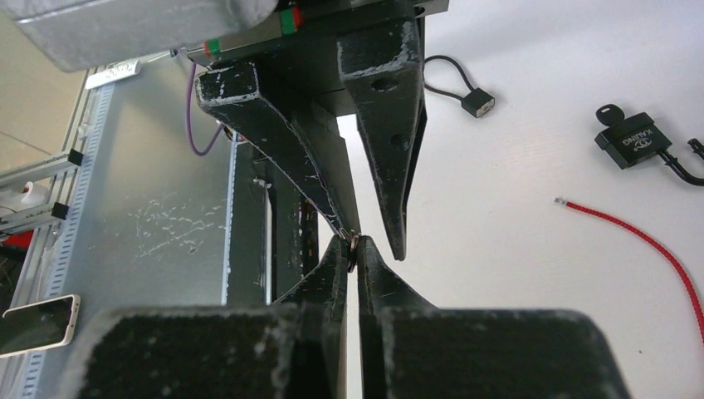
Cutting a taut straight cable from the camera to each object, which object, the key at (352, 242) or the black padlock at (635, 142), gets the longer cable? the black padlock
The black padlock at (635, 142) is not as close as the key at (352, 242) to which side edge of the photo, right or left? left
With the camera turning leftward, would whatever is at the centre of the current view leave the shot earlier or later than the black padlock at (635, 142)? later
